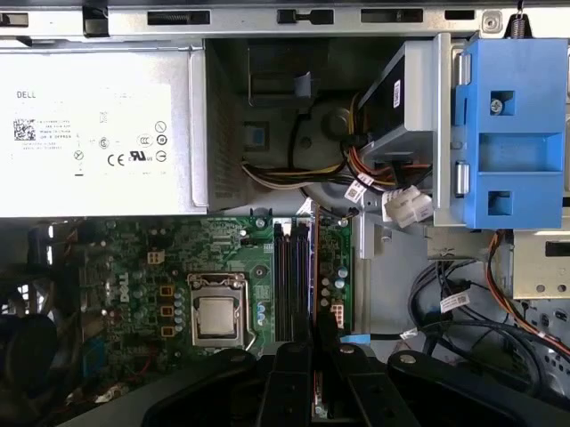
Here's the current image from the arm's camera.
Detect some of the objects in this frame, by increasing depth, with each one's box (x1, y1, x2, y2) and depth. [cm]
1. silver power supply unit: [0, 43, 243, 217]; 16.3 cm
2. black cooling fan: [0, 275, 81, 427]; 22.2 cm
3. black cable: [419, 320, 570, 363]; 26.8 cm
4. black cable: [519, 338, 548, 396]; 27.0 cm
5. green computer motherboard: [80, 217, 353, 389]; 30.8 cm
6. computer processor: [187, 272, 255, 348]; 31.0 cm
7. black cable: [288, 107, 312, 169]; 31.1 cm

